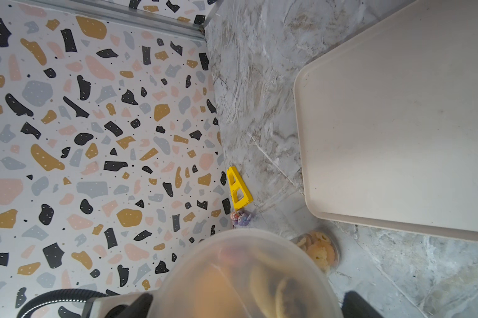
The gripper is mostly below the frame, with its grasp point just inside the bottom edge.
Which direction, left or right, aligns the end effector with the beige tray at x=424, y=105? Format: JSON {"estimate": "right"}
